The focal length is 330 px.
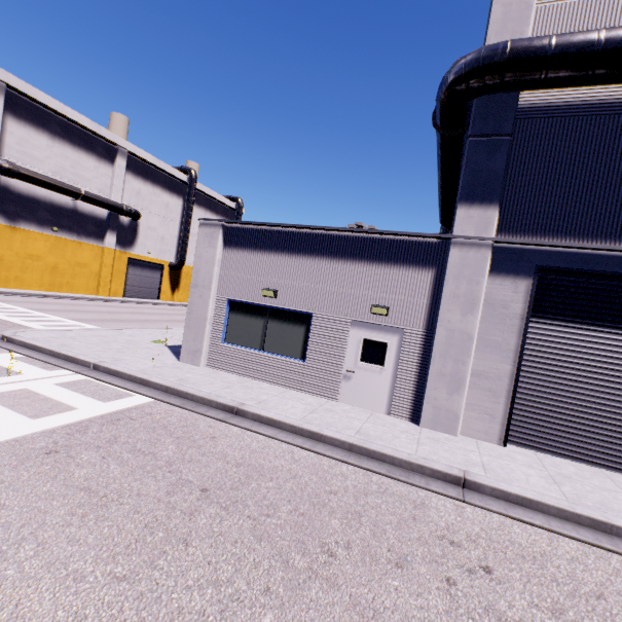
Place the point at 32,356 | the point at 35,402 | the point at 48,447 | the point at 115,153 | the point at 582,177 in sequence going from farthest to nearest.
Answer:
the point at 115,153, the point at 32,356, the point at 582,177, the point at 35,402, the point at 48,447

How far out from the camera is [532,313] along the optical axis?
801cm

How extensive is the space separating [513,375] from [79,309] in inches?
1007

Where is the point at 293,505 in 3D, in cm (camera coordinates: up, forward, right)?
(-287, 482, -25)

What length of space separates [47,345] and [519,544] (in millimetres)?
13150

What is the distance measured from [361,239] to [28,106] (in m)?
32.3

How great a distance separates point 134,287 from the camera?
37.8m

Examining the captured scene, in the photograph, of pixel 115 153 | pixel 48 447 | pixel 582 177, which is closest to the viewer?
pixel 48 447

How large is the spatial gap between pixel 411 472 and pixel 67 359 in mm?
10212

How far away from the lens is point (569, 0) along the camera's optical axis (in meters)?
7.73

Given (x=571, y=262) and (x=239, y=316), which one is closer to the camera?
(x=571, y=262)

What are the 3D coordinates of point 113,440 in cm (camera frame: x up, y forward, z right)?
(-232, 591, -353)

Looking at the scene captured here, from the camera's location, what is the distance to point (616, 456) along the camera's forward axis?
24.0 ft

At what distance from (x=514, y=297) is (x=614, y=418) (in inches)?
136

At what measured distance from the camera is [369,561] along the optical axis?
3.94 metres

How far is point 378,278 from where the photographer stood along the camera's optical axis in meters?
9.15

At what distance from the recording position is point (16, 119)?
25.9m

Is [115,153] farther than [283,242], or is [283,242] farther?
[115,153]

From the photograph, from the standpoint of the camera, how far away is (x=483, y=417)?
806cm

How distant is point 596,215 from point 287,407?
848 centimetres

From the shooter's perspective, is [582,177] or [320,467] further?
[582,177]

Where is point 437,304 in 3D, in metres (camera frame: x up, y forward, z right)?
(0.16, 8.56, 3.31)

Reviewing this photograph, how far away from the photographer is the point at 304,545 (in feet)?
13.3
